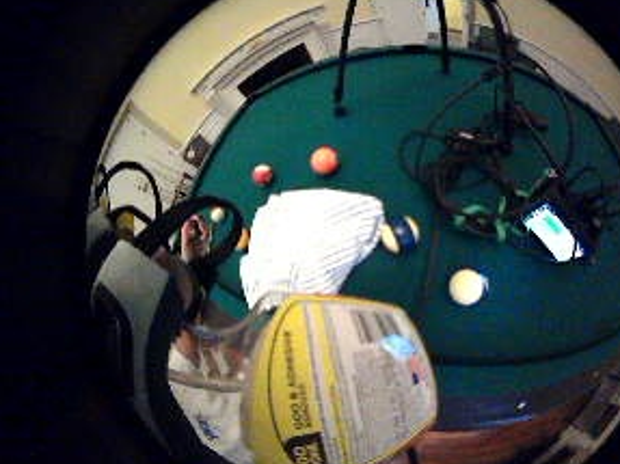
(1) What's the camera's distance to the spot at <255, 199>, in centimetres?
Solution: 50.1cm.
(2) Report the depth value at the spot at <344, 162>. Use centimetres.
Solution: 35.1cm.
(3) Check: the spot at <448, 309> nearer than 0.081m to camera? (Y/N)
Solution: N.
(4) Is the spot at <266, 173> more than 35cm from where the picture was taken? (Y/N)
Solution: Y.
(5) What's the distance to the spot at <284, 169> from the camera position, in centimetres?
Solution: 46.7cm.
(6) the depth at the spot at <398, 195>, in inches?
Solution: 10.3in.
